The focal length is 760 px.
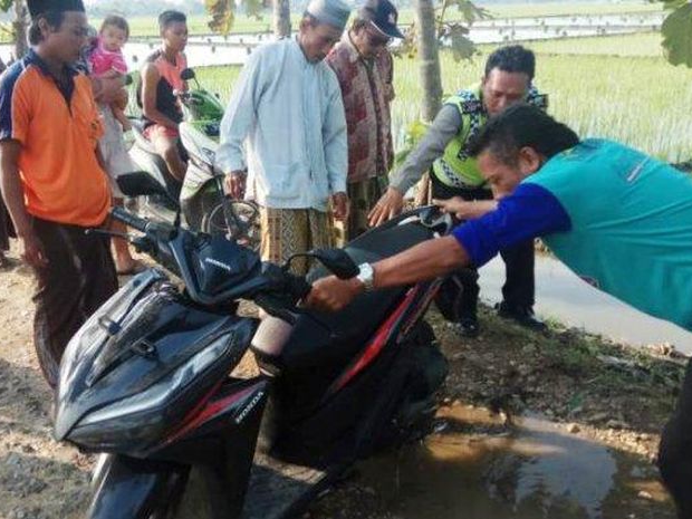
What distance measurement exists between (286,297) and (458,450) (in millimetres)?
1360

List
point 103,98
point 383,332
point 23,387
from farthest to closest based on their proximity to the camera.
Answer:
point 103,98 > point 23,387 > point 383,332

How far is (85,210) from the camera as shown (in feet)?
10.3

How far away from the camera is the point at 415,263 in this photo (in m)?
2.08

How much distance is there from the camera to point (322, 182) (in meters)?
3.42

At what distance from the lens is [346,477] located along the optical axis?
2.64m

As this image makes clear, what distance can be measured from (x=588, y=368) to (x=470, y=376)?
59 centimetres

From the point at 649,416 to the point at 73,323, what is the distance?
2.53m

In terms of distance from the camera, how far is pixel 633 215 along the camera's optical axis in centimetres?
196

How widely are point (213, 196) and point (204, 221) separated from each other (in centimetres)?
19

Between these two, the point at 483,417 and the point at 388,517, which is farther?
the point at 483,417

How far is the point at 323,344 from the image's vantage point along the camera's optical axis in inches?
97.5

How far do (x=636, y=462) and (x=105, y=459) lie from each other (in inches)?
80.3

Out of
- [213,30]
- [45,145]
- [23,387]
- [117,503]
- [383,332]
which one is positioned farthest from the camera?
[213,30]

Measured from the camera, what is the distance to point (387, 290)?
2.61 m

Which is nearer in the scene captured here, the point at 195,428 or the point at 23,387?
the point at 195,428

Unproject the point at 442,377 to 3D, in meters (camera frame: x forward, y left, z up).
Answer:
(2.85, -0.37, -0.45)

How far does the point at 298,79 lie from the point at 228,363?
1.60 metres

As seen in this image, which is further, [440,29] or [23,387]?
[440,29]

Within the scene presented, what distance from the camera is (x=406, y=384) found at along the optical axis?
268 cm

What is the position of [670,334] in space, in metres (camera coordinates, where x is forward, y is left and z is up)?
(4.65, -2.01, -0.46)

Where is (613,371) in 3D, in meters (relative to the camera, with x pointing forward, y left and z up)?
(3.68, -1.31, -0.55)

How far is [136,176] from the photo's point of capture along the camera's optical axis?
7.34 ft
